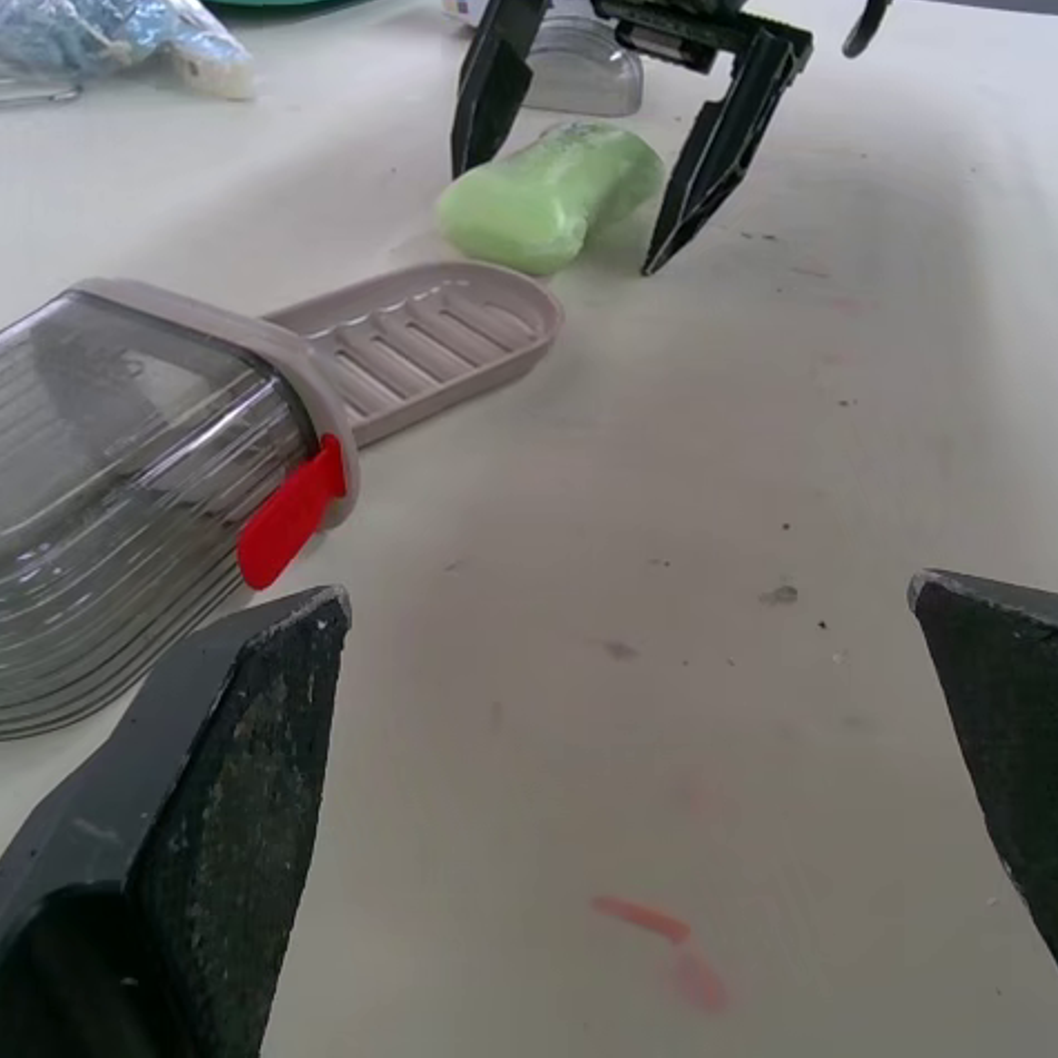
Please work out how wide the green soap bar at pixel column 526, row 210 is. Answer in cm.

I'd put it at 3.4 cm.

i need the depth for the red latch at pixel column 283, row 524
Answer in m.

Maybe 0.158 m.

